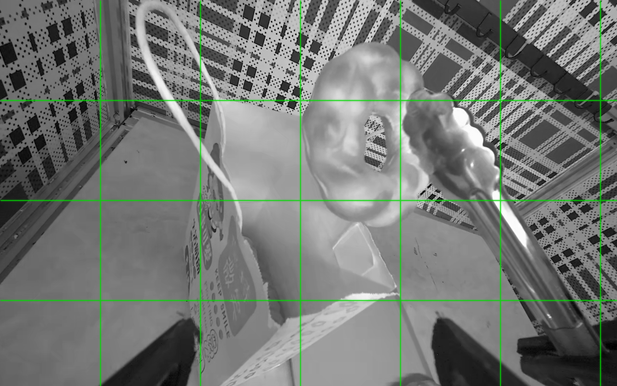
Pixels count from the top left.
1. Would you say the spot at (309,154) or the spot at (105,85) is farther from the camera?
spot at (105,85)
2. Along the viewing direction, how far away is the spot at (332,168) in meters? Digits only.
0.131
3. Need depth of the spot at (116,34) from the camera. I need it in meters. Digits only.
0.464
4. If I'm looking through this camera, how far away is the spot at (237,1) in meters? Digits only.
0.463
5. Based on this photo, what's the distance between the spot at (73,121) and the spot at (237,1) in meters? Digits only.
0.367
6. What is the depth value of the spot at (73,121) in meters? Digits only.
0.465
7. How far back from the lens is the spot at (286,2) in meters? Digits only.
0.464
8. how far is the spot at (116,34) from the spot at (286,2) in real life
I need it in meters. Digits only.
0.320
